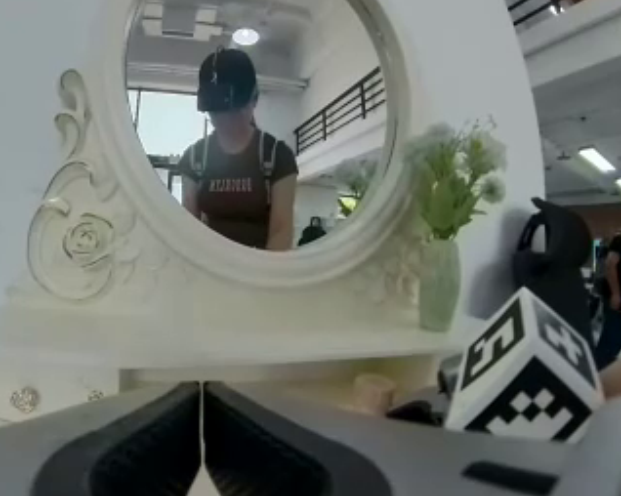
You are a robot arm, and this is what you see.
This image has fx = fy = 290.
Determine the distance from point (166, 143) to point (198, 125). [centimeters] 5.8 centimetres
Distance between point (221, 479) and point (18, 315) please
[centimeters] 36.3 centimetres
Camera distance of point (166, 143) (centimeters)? 35.8 centimetres
